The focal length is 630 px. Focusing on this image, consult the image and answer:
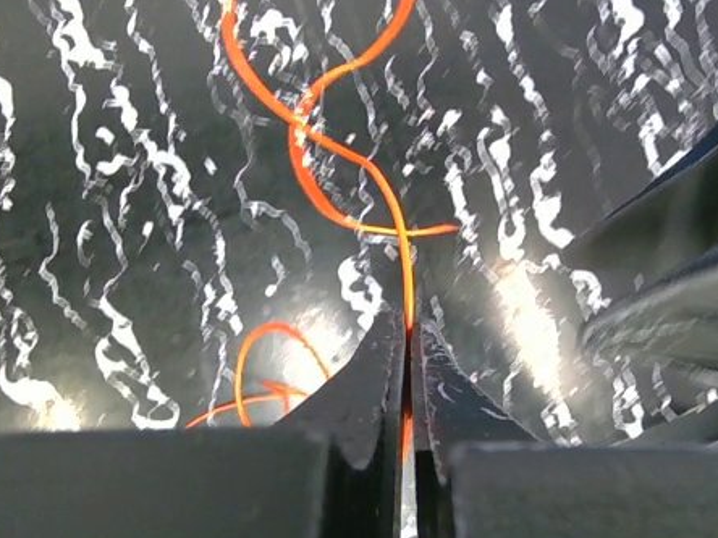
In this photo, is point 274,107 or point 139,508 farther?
point 274,107

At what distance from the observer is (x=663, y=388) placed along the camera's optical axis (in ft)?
1.67

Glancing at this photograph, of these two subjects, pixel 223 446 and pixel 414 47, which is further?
pixel 414 47

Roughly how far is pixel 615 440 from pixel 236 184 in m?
0.35

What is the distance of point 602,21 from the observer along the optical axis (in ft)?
1.74

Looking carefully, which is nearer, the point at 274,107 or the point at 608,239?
the point at 608,239

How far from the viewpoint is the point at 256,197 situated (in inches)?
17.71

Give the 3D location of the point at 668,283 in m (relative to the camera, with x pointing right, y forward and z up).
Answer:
(0.103, 0.200, -0.005)

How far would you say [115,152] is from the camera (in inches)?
17.03

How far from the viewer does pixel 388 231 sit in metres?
0.47

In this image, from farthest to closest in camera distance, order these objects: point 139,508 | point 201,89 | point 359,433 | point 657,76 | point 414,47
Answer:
point 657,76, point 414,47, point 201,89, point 359,433, point 139,508

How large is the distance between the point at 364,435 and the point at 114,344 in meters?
0.38

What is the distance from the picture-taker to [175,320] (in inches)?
16.95

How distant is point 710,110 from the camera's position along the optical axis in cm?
54.8

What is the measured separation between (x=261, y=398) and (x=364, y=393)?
1.163 ft

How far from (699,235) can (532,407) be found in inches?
7.92

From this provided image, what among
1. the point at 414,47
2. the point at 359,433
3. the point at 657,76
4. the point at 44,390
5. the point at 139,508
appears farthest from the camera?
the point at 657,76

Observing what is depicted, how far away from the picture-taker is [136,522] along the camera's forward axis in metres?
0.03

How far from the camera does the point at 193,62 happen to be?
0.45m

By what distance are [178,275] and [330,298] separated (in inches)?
4.07

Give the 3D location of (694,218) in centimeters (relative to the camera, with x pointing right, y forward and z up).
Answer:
(13.8, 24.6, 2.0)

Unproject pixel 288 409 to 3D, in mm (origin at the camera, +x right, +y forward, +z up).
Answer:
(-9, 89, -19)

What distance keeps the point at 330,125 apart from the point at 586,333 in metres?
0.30
